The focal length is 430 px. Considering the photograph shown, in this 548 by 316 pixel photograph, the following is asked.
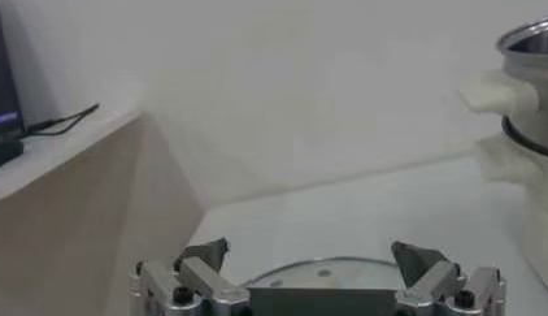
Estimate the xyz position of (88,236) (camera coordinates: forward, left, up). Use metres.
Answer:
(0.851, 0.358, -0.151)

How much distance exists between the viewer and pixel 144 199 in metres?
0.81

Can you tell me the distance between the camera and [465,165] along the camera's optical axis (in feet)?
2.13

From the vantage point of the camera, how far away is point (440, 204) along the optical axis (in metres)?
0.57

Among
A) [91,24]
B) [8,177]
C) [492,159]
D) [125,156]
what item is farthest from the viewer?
[125,156]

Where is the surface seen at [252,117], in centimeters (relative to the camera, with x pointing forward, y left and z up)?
(72.6, 3.5, 6.8)

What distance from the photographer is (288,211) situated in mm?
681

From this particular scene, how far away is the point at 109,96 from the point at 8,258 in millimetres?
425

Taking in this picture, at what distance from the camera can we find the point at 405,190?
631 mm

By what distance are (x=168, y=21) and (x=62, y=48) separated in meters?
0.20

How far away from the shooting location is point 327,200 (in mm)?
676

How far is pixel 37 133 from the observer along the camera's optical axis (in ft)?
2.31

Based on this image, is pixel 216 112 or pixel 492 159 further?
pixel 216 112

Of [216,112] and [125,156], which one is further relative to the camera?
[125,156]

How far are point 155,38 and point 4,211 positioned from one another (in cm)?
47.0

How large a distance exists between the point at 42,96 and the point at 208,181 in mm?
329

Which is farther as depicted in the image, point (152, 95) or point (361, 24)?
point (152, 95)

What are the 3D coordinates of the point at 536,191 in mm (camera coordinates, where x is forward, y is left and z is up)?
(341, -217, -28)

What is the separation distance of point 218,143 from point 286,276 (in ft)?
1.02

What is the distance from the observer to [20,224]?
865 mm

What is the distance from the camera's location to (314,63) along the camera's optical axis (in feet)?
2.24

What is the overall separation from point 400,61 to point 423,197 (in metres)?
0.22

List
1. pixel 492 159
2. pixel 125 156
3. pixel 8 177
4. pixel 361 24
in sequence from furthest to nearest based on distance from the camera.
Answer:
pixel 125 156
pixel 361 24
pixel 8 177
pixel 492 159
